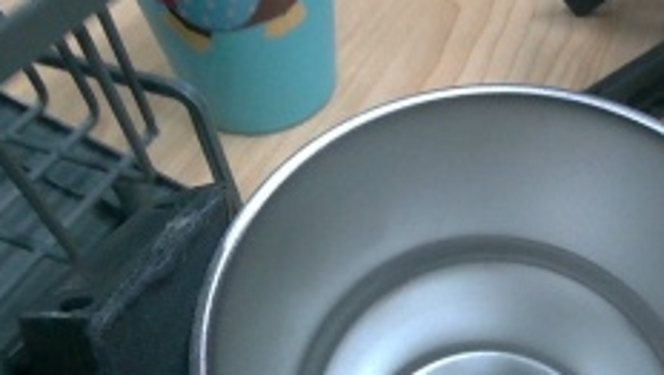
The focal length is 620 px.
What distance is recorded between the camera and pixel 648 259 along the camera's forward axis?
8.9cm

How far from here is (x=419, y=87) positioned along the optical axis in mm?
253

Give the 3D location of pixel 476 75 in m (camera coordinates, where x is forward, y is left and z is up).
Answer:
(0.254, -0.061, 0.047)

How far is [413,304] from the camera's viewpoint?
0.107 m

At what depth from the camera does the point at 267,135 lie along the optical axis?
243 millimetres

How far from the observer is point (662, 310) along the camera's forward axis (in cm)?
8.8

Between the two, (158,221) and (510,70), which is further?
(510,70)

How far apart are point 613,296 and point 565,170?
23 mm

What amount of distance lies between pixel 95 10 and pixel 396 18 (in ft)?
0.591

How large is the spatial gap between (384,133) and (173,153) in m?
0.167

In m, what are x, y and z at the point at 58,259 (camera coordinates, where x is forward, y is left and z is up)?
(0.173, 0.070, -0.019)

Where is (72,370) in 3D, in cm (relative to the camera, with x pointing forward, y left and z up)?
(6.8, 2.6, -1.9)

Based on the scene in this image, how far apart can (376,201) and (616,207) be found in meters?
0.037

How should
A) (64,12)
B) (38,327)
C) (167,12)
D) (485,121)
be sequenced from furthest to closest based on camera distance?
(167,12), (64,12), (485,121), (38,327)

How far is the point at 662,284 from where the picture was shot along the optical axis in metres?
0.087

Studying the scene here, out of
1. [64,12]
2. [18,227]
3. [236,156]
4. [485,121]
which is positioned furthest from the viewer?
[236,156]

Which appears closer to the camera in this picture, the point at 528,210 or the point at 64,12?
the point at 528,210

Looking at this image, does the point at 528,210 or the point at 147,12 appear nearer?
the point at 528,210

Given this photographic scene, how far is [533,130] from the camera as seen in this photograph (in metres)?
0.090

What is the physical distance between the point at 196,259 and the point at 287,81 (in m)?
0.151

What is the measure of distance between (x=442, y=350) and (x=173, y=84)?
3.93 inches

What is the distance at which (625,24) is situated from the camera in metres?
0.267

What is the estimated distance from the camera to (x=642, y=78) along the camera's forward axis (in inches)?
7.56
